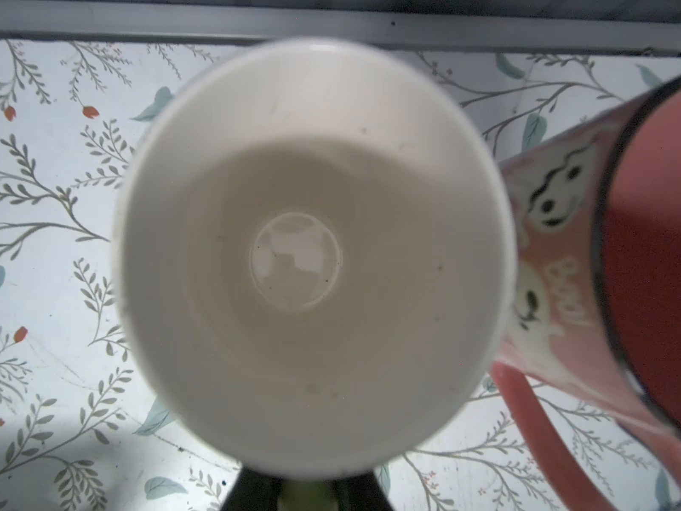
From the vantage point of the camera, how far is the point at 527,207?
8.6 cm

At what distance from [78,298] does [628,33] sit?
408 millimetres

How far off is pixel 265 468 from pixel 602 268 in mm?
79

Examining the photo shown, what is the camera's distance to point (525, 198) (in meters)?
0.087

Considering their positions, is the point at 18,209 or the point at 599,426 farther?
the point at 599,426

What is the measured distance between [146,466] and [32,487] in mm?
59

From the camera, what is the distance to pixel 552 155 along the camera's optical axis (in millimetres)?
85

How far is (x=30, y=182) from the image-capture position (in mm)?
141

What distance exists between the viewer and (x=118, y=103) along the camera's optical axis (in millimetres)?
150

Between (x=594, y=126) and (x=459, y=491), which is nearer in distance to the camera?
(x=594, y=126)

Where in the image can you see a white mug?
(312,247)

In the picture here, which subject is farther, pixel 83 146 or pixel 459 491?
pixel 459 491

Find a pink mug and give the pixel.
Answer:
[644,266]

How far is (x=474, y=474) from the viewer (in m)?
0.185

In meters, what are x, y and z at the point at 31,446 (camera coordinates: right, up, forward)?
(-0.167, -0.097, 0.139)

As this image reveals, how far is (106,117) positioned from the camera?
149 millimetres

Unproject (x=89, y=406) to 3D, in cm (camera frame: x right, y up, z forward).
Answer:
(-13.9, -7.8, 14.5)

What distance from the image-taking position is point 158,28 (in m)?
0.161

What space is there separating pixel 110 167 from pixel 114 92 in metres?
0.041
